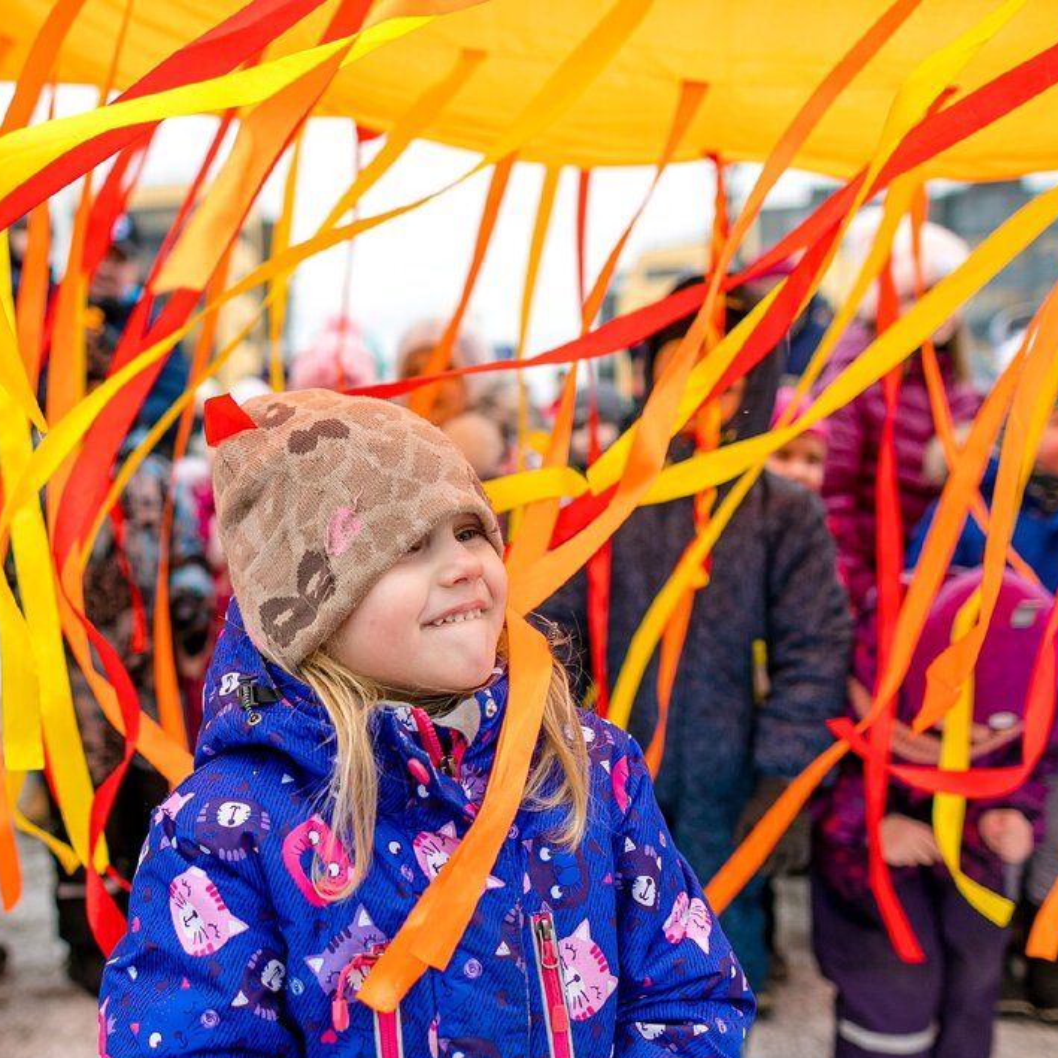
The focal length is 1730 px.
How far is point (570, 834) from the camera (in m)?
1.465
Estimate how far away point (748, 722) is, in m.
2.432
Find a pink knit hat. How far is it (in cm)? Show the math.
Pixel: (900, 257)
Endpoints: (855, 260), (967, 248)
Apparent span = √((967 − 855)² + (260 − 248)²) = 113 px
True span ≈ 18.4 cm
Distance from the camera = focal length × true span ÷ apparent span = 1730 × 18.4 ÷ 113 = 281.7 cm
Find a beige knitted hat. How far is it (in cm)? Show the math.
Pixel: (326, 505)
Endpoints: (236, 584), (429, 423)
Apparent span = √((429 − 236)² + (584 − 423)²) = 251 px
True span ≈ 21.2 cm
Distance from the camera = focal length × true span ÷ apparent span = 1730 × 21.2 ÷ 251 = 146.1 cm
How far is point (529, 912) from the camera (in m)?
1.443
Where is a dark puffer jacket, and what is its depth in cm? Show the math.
Pixel: (722, 652)
Endpoints: (684, 445), (748, 967)
Apparent span = √((748 − 684)² + (967 − 445)²) = 526 px
True span ≈ 73.4 cm
Distance from the camera = focal length × true span ÷ apparent span = 1730 × 73.4 ÷ 526 = 241.4 cm
